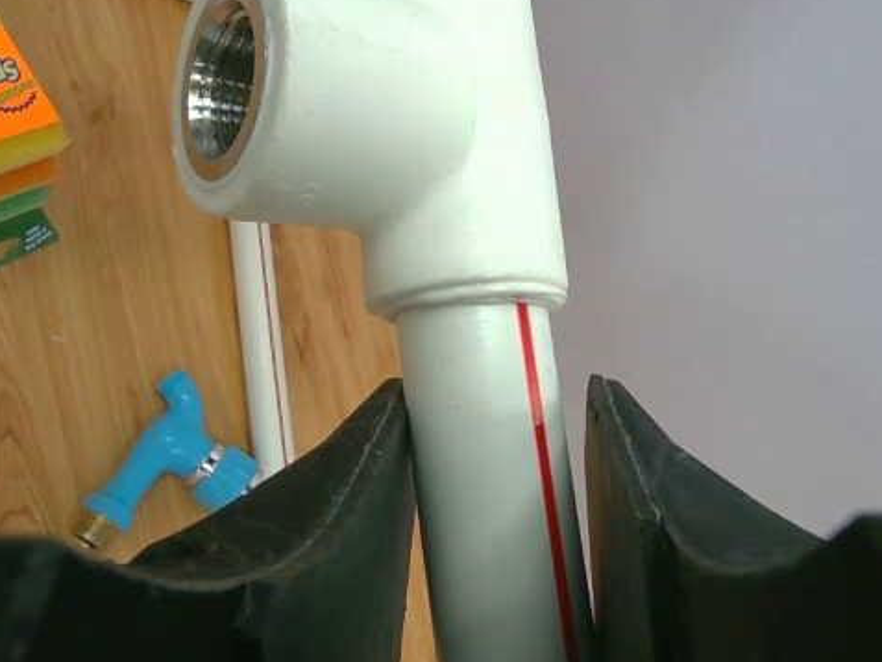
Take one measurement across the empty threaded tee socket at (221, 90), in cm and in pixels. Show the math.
True span ≈ 2.2 cm
Endpoints: (215, 160), (230, 0)
Span in pixels = sqrt((230 - 215)^2 + (160 - 0)^2) = 161 px
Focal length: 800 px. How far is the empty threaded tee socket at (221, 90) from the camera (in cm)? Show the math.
Distance = focal length * true span / span in pixels = 800 * 2.2 / 161 = 10.9 cm
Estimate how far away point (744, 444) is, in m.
0.54
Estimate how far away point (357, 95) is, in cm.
10.3
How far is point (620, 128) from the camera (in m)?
0.57
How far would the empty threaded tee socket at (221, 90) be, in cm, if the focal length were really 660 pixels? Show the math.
Distance = focal length * true span / span in pixels = 660 * 2.2 / 161 = 9.0 cm
